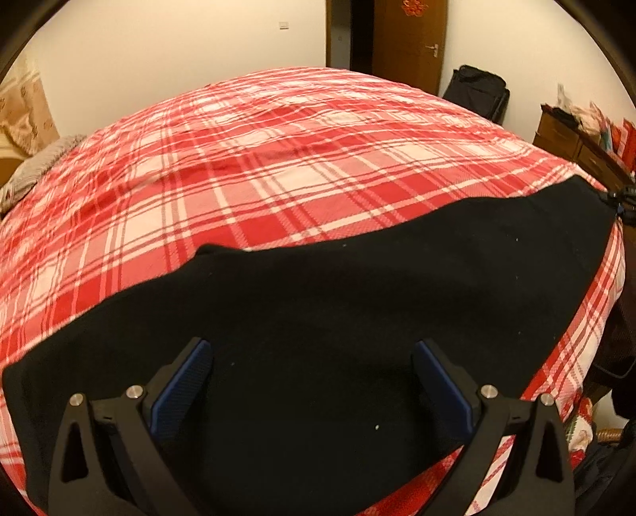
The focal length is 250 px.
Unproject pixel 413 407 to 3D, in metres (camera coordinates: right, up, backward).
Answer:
(0.050, -0.067, -0.097)

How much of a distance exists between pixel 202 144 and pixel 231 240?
24.8cm

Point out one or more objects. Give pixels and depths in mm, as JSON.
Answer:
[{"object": "bed", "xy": [278, 158], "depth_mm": 265}]

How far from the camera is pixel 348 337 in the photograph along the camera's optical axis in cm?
11.5

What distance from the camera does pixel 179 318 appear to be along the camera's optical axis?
0.115m

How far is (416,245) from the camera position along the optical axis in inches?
5.99

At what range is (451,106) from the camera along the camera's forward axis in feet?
1.825

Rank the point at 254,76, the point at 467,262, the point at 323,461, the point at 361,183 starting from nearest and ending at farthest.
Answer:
the point at 323,461 → the point at 467,262 → the point at 361,183 → the point at 254,76

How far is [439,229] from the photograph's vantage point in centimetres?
16.2

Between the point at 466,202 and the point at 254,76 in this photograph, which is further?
the point at 254,76

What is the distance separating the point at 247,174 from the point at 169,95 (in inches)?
79.28

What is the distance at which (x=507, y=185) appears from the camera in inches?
8.96

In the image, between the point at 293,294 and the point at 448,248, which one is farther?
the point at 448,248

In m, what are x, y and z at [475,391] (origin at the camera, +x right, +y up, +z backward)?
(0.056, -0.041, -0.061)

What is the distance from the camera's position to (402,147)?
0.924 ft

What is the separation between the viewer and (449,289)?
5.02 inches

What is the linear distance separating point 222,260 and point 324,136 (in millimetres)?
267

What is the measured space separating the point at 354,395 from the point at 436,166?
271 mm
